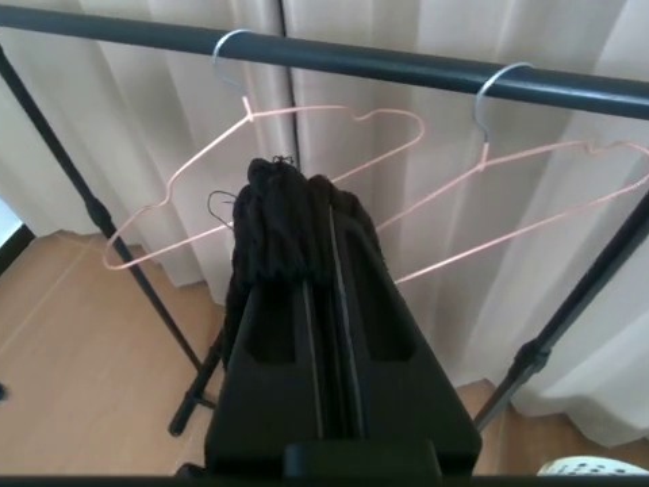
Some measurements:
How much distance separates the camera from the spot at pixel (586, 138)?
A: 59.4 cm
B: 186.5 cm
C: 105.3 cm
A
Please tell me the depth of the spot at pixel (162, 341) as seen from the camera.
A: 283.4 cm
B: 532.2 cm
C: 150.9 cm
C
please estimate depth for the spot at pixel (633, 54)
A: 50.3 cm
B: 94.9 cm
A
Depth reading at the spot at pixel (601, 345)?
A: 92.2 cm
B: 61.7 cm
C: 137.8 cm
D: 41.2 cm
A
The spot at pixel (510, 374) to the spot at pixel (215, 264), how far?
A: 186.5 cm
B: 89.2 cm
B
